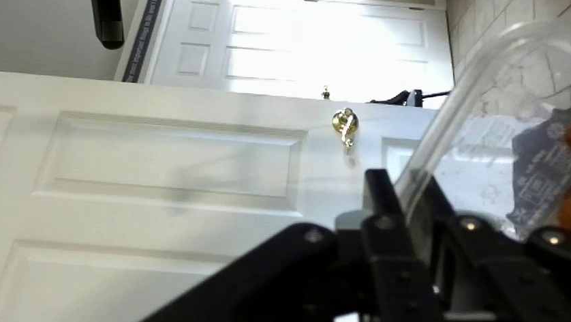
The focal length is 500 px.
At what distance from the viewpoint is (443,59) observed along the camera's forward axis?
12.162 feet

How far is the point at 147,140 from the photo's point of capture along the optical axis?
1.210 meters

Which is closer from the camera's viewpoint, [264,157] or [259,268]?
[259,268]

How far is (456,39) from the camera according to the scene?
3.502 m

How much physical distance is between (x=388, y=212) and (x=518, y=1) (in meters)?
2.771

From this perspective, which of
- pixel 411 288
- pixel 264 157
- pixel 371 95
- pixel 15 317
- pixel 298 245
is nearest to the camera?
pixel 411 288

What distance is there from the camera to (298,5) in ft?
12.690

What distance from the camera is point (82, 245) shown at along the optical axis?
108.4 centimetres

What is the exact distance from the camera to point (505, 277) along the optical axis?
0.316ft

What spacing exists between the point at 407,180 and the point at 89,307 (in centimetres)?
100.7

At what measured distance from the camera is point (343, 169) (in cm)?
122.5

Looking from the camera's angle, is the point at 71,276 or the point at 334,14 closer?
the point at 71,276

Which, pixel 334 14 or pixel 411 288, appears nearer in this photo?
pixel 411 288

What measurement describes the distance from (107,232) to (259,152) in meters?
0.384

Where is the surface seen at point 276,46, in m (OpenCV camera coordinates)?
(-0.060, -0.856, 3.705)

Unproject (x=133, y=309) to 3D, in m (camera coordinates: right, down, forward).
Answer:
(-0.305, 0.298, 1.029)

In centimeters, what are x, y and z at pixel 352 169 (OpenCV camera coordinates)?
(16.6, 2.1, 122.8)

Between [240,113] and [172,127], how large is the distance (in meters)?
0.170

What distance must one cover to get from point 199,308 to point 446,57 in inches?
153.81

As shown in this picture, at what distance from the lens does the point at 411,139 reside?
127.0 centimetres

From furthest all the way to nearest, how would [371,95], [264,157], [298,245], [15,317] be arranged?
1. [371,95]
2. [264,157]
3. [15,317]
4. [298,245]

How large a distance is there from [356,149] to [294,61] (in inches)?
98.62

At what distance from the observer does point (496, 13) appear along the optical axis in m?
2.794
